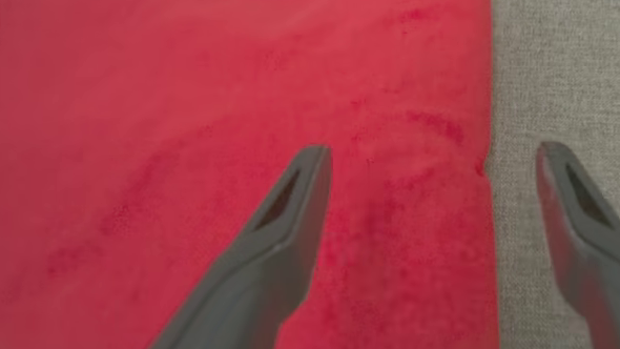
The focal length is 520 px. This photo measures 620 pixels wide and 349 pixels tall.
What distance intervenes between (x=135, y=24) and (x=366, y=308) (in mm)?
139

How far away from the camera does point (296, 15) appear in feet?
0.621

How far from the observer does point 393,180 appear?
5.91 inches

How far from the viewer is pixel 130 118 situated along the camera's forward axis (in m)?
0.192

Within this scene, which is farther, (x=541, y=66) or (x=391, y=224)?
(x=541, y=66)

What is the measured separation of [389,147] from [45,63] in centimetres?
14.2

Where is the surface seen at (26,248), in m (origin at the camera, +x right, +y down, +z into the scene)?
(-0.092, 0.024, 0.202)

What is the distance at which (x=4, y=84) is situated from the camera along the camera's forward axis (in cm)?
22.5

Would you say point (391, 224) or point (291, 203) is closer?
point (291, 203)

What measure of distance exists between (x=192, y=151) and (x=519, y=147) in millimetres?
108

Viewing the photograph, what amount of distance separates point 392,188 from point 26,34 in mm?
165

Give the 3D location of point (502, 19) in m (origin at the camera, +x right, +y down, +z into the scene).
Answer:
(0.077, -0.064, 0.198)

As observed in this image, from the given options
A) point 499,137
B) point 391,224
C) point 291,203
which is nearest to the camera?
point 291,203

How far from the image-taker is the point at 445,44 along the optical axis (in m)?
0.162

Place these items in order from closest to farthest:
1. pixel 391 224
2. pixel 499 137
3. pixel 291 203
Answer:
pixel 291 203 → pixel 391 224 → pixel 499 137

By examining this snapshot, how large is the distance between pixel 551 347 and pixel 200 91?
139 mm

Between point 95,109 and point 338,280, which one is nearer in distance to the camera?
point 338,280

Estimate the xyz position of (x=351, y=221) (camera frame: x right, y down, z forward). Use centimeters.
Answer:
(1.2, 1.3, 15.2)

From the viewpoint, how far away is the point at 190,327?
0.254ft

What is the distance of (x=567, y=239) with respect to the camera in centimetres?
8.1

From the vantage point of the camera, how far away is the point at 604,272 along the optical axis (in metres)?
0.071

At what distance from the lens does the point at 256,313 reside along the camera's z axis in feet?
0.264

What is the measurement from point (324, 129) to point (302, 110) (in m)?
0.011
